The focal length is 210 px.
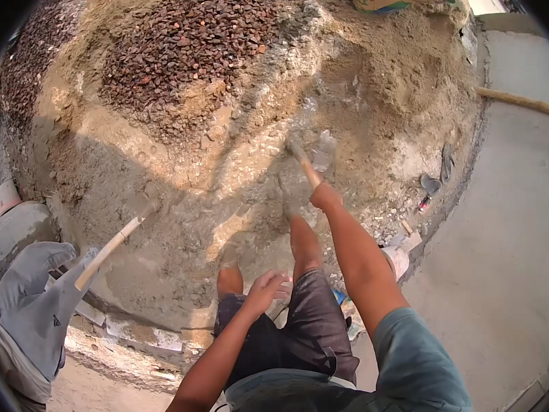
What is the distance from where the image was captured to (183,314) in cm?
115.8

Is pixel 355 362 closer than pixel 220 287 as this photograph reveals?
Yes

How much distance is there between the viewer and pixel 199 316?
117.5 cm

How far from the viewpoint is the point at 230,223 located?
1.00 meters

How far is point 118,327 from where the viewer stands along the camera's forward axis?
1.04m

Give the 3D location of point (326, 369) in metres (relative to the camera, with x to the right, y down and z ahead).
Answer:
(0.121, 0.384, 0.377)

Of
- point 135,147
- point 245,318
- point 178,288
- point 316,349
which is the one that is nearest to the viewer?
point 245,318

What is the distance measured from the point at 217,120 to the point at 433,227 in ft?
4.57

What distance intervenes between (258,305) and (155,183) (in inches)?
29.36

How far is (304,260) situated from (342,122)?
67.8 centimetres

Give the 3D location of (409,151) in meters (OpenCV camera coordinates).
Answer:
(0.669, -0.283, 0.876)

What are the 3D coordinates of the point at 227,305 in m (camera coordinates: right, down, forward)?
(-0.166, 0.347, 0.670)

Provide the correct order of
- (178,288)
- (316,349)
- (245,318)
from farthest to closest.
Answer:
(178,288)
(316,349)
(245,318)

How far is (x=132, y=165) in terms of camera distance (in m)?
0.82

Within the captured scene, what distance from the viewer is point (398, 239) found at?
1.13 meters

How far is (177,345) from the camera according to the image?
4.001 feet

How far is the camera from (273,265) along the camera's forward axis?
1.11m

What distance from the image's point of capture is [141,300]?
1095 mm

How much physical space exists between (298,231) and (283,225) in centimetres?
22.5

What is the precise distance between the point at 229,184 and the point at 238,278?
1.384ft

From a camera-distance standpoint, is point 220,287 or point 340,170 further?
point 340,170

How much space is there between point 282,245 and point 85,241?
1.22 m

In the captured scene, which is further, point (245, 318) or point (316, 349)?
point (316, 349)
